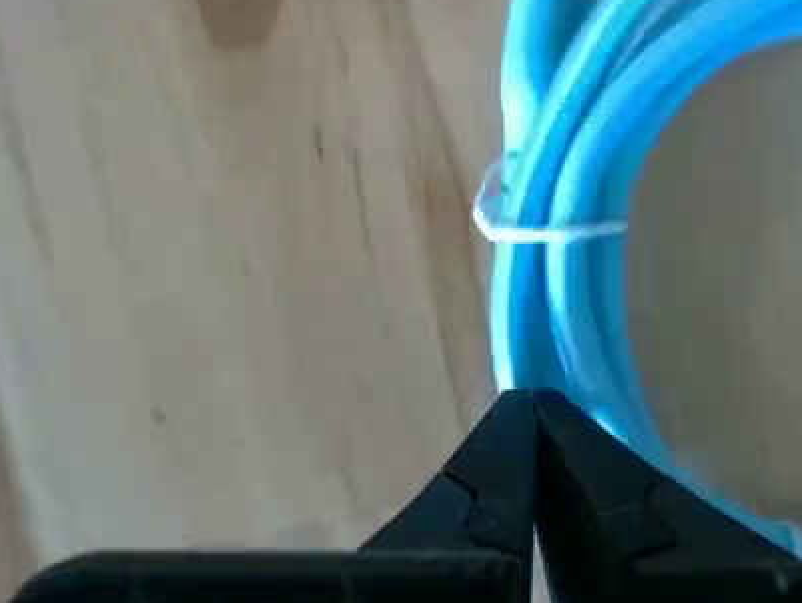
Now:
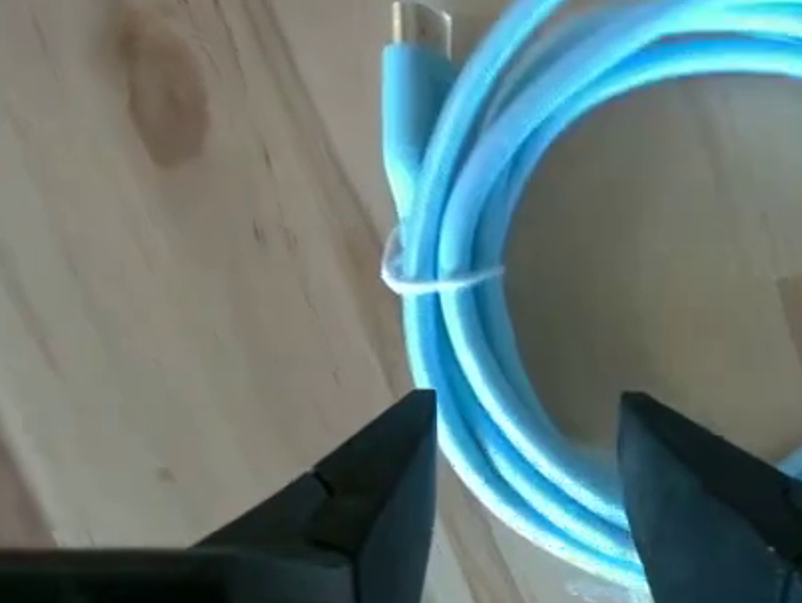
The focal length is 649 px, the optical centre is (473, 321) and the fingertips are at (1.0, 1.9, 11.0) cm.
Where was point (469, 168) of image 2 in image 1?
[608, 97]
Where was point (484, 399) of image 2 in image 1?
[576, 379]
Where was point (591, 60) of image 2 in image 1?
out of view
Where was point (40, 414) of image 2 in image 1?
[19, 317]
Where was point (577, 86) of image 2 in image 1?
[743, 22]
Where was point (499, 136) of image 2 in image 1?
[649, 64]
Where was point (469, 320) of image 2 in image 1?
[577, 281]
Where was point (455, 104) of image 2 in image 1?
[602, 19]
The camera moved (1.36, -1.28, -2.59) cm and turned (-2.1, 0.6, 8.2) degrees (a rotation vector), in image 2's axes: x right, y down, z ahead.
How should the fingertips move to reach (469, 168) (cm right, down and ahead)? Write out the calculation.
In image 1: (608, 97)
Lens distortion: small
Without the rotation = (608, 97) rotated by (2.1, -0.6, -8.2) degrees = (567, 54)
Parallax in y = 54 - 168 = -114 px
Pixels from centre = 54 - 321 = -267 px
Depth = (focal length * move down - pixels from centre * move ahead) / parallax = (649 * (-1.28) - (-267) * (-2.59)) / (-114) = (-830.72 - 691.53) / (-114) = -1522.25 / (-114) = 13.4 cm
Right of the camera = (x - centre x) * depth / focal length = (469 - 473) * 13.4 / 649 = -0.1 cm
Down from the camera = (y - centre y) * depth / focal length = (168 - 321) * 13.4 / 649 = -3.2 cm
From the fingertips = (right, down, depth) - fingertips = (-0.1, -3.2, 13.4) - (1.0, 1.9, 11.0) = (-1.1, -5.1, 2.4) cm
Between the fingers? no
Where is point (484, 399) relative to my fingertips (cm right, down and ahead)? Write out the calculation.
In image 1: (576, 379)
Lens distortion: small
Without the rotation = (576, 379) rotated by (2.1, -0.6, -8.2) degrees = (574, 340)
Parallax in x = 574 - 484 = 90 px
Pixels from centre = 574 - 473 = 101 px
Depth = (focal length * move right - pixels from centre * move ahead) / parallax = (649 * 1.36 - 101 * (-2.59)) / 90 = (882.64 - (-261.59)) / 90 = 1144.23 / 90 = 12.7 cm
Right of the camera = (x - centre x) * depth / focal length = (484 - 473) * 12.7 / 649 = 0.2 cm
Down from the camera = (y - centre y) * depth / focal length = (399 - 321) * 12.7 / 649 = 1.5 cm
From the fingertips = (right, down, depth) - fingertips = (0.2, 1.5, 12.7) - (1.0, 1.9, 11.0) = (-0.8, -0.4, 1.7) cm
Between the fingers? no
